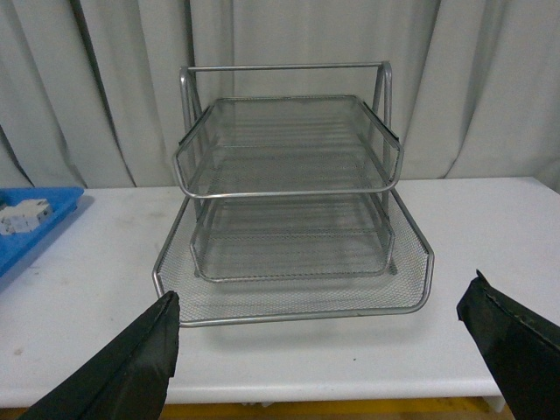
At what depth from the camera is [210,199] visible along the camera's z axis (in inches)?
15.22

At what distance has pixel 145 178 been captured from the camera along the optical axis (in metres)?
0.743

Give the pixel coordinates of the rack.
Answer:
[289,193]

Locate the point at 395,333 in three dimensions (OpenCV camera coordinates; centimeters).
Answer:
(13.6, 14.1, 41.0)

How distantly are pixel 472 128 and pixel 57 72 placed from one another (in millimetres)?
767

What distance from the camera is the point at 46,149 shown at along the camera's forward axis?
0.698 m

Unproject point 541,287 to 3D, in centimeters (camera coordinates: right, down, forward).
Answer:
(35.5, 10.0, 47.0)

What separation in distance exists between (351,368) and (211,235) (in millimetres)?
313

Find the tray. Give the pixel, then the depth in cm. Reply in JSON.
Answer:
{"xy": [14, 246], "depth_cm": 58.3}

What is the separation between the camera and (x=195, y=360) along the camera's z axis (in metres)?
0.385

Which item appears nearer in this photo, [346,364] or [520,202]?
[346,364]

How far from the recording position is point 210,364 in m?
0.381

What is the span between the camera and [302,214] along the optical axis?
63.6 centimetres

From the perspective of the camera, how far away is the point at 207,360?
0.385m

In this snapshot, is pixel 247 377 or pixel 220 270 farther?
pixel 220 270

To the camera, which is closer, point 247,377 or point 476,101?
point 247,377

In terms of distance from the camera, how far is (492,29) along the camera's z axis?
574 millimetres

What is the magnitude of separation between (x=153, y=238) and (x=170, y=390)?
29.3 cm

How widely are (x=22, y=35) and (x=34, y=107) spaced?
12.4 centimetres
